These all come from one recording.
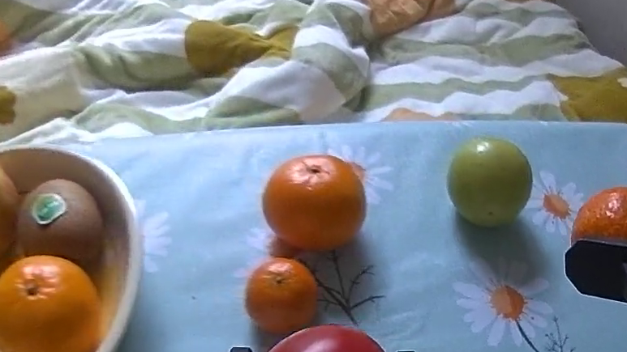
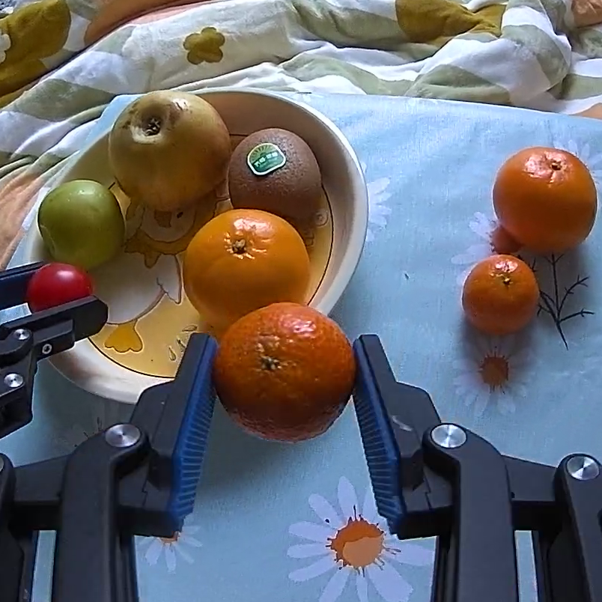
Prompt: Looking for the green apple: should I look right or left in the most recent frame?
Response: Left

